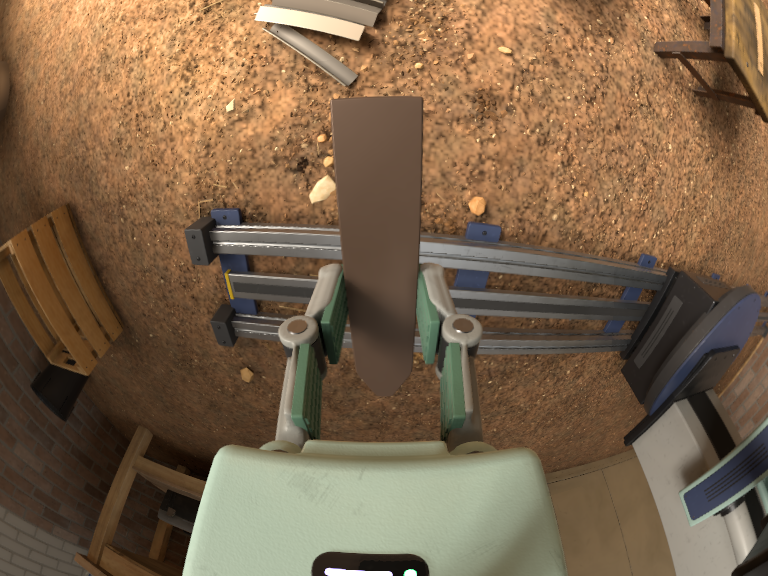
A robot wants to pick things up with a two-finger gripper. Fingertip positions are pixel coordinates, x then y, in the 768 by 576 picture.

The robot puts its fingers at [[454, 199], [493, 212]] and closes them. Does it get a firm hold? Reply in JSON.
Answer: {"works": true}

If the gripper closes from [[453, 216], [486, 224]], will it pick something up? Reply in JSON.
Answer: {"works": false, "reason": "misses"}

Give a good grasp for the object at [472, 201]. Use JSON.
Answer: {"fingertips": [[468, 191], [477, 217]]}

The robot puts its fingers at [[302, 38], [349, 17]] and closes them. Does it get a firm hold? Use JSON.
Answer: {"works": true}

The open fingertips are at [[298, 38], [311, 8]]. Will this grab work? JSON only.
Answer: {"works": true}

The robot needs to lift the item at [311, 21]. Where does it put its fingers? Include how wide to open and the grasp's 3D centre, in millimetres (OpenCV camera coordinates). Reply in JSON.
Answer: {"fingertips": [[304, 37], [315, 11]], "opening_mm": 45, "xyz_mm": [-105, -373, 286]}

